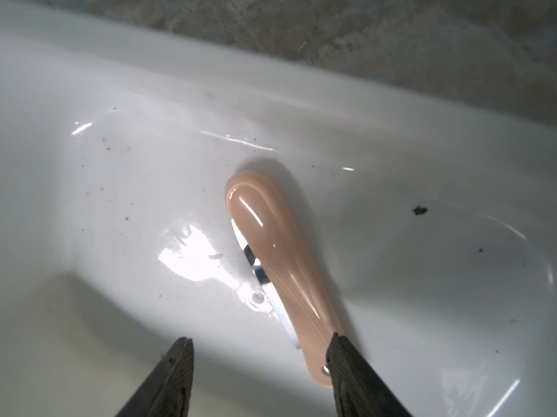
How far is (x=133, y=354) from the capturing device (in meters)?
0.137

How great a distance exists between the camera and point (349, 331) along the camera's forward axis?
4.82 inches

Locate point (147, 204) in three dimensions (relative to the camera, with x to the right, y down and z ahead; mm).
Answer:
(-60, -2, 111)

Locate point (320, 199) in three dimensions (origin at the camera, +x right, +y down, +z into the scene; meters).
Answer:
(0.017, -0.003, 0.108)

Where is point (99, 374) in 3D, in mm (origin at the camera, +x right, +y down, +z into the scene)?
(-102, 88, 135)

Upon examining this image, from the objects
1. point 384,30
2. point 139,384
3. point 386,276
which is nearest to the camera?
point 384,30

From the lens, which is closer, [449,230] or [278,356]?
[449,230]

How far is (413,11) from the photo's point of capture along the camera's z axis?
0.297ft

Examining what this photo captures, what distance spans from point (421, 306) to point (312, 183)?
0.068 meters

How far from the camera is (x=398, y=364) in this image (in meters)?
0.124

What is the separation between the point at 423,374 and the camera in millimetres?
124

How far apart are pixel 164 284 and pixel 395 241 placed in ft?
0.353

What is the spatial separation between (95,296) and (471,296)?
0.590 feet

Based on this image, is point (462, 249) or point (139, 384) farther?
point (139, 384)

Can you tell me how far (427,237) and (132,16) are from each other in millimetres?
144

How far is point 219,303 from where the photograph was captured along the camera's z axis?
12.3 cm

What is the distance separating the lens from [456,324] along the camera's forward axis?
0.380 feet

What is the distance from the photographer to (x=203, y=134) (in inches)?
3.97

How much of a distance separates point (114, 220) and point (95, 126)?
41mm

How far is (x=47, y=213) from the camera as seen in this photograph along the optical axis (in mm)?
117

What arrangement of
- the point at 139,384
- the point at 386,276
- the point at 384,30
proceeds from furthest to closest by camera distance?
the point at 139,384 > the point at 386,276 > the point at 384,30

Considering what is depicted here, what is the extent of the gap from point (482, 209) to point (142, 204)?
0.140 m
